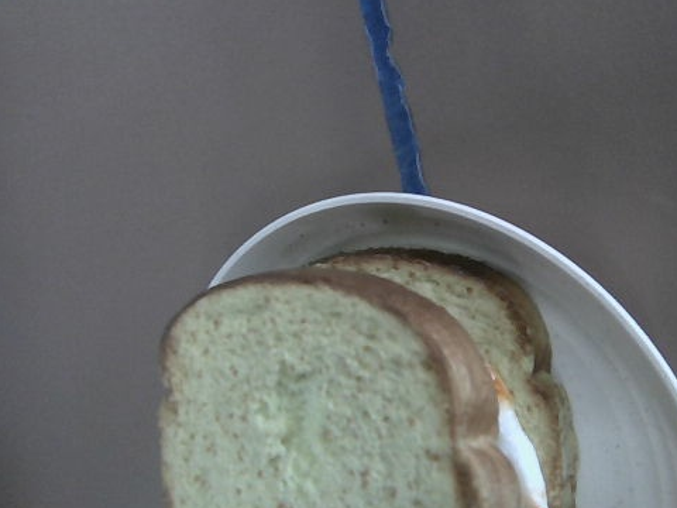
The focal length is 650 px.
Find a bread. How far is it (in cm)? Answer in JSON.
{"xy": [330, 412], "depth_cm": 14.1}
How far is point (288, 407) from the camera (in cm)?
14.4
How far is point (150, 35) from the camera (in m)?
0.281
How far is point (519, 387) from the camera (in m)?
0.196
